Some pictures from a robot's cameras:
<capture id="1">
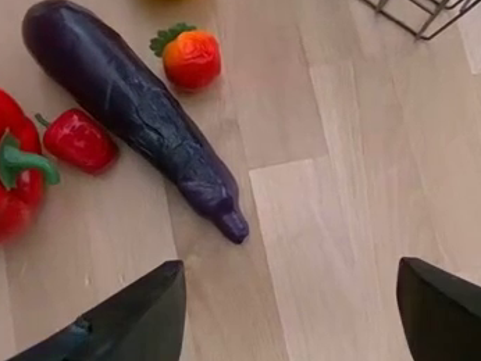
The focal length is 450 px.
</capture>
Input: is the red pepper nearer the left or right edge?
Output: Left.
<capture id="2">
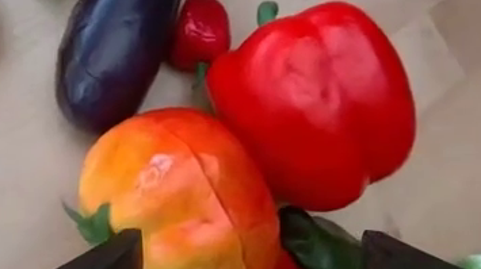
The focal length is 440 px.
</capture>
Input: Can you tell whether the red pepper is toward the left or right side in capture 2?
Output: Right.
